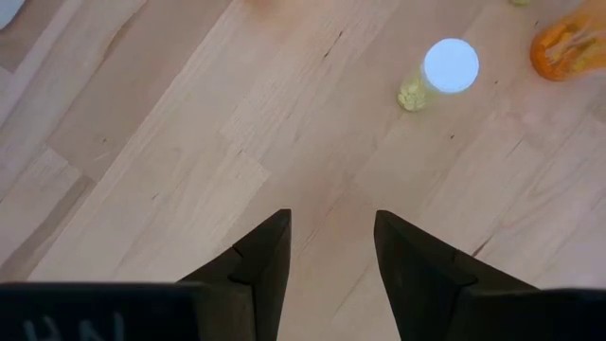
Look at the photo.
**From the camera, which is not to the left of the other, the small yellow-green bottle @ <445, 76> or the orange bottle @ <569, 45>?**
the orange bottle

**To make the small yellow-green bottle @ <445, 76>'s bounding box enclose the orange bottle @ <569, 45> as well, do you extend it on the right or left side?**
right

